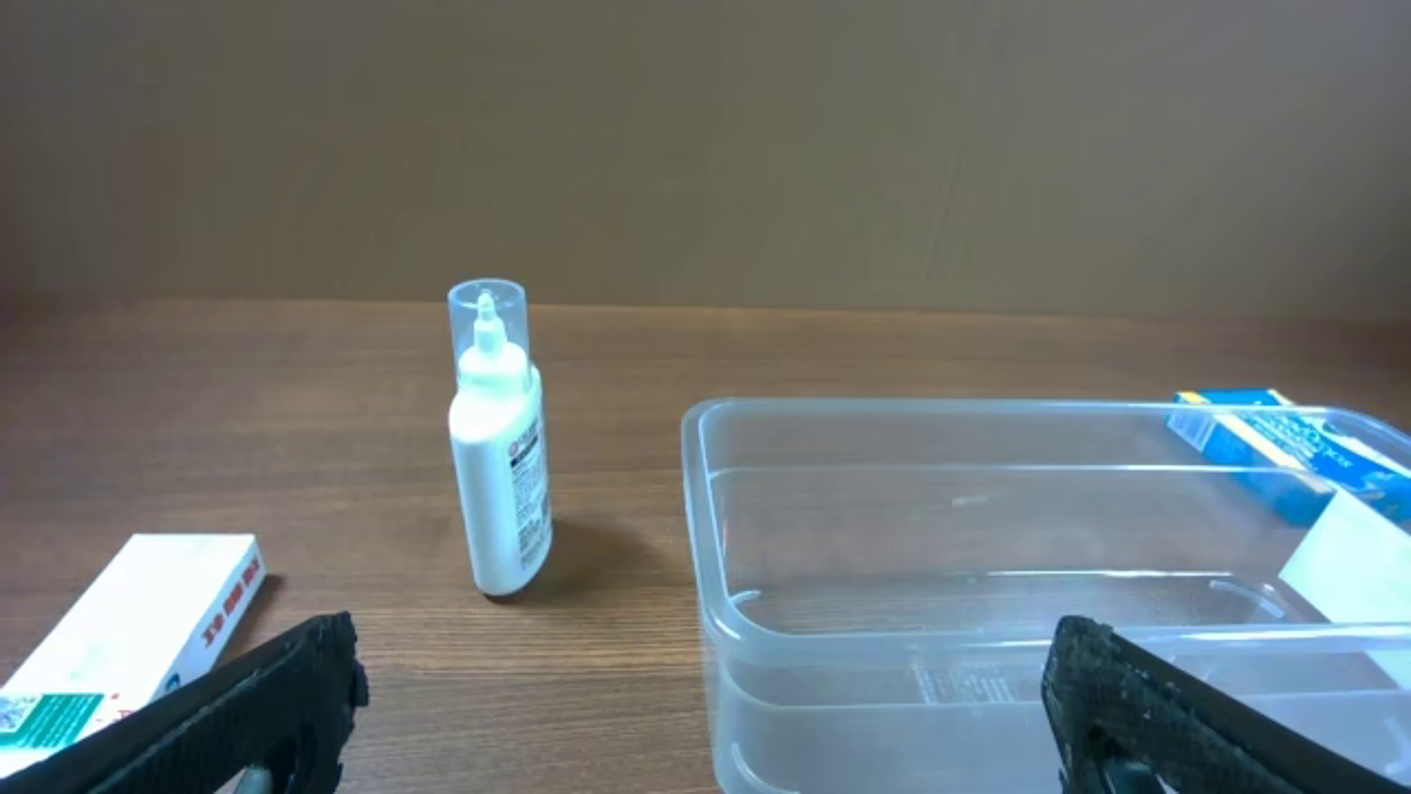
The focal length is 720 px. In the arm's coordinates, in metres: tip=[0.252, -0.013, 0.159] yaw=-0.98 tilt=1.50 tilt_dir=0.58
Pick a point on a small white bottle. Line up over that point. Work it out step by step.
Small white bottle: at (497, 406)
Spot straight below the gripper: below the image
Gap right in the image: about -0.079 m
Gap up in the image: about 0.180 m
Image right, in the arm's axes = (cos(yaw), sin(yaw)) = (cos(-0.98), sin(-0.98)) = (0.557, -0.830)
Image up, in the arm's axes = (-sin(yaw), cos(yaw)) = (0.830, 0.557)
Move = gap right * image right + gap up * image up = -0.079 * (0.557, -0.830) + 0.180 * (0.830, 0.557) = (0.105, 0.166) m
Goal = tip + move = (0.252, -0.013) + (0.105, 0.166) = (0.357, 0.153) m
Length of the move = sqrt(0.105^2 + 0.166^2) = 0.196 m
Lined up to begin with (within 0.02 m)? 0.196 >= 0.02, so no
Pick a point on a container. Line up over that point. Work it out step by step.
Container: at (918, 526)
Spot straight below the gripper: below the image
Gap right in the image: about 0.109 m
Gap up in the image: about 0.197 m
Image right, in the arm's axes = (cos(yaw), sin(yaw)) = (cos(-0.98), sin(-0.98)) = (0.557, -0.830)
Image up, in the arm's axes = (-sin(yaw), cos(yaw)) = (0.830, 0.557)
Move = gap right * image right + gap up * image up = 0.109 * (0.557, -0.830) + 0.197 * (0.830, 0.557) = (0.224, 0.019) m
Goal = tip + move = (0.252, -0.013) + (0.224, 0.019) = (0.476, 0.006) m
Length of the move = sqrt(0.224^2 + 0.019^2) = 0.225 m
Lined up to begin with (within 0.02 m)? 0.225 >= 0.02, so no
